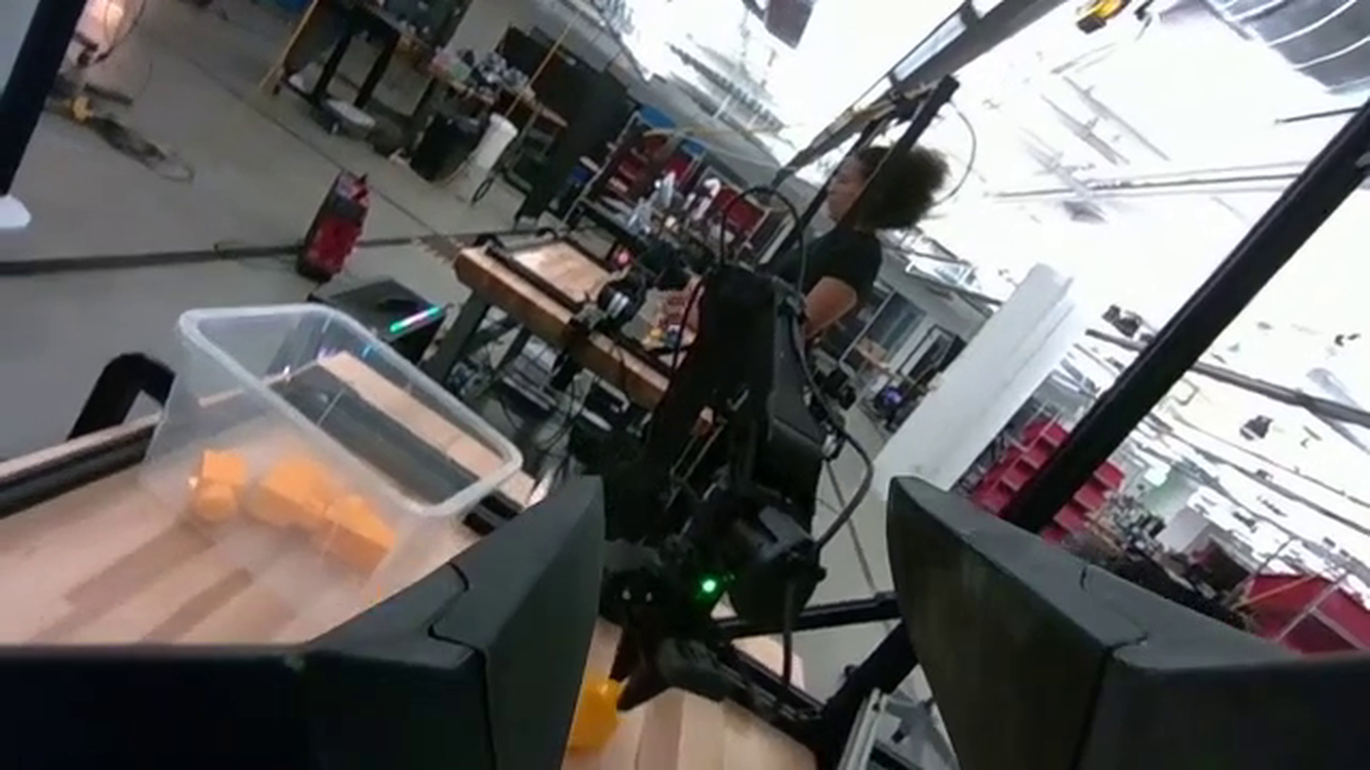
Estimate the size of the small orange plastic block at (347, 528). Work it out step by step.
Actual size ≈ 5.4 cm
Edge pixels: (328, 510), (380, 561)
Apparent size = sqrt((380 - 328)^2 + (561 - 510)^2) = 73 px
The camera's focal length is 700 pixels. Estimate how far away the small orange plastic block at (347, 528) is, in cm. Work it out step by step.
Depth = focal length * actual size / apparent size = 700 * 5.4 / 73 = 51.8 cm
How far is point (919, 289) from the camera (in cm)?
536.3
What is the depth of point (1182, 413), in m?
4.49
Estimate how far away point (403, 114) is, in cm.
526.4
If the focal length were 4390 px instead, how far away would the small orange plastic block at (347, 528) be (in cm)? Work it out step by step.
Depth = focal length * actual size / apparent size = 4390 * 5.4 / 73 = 324.7 cm
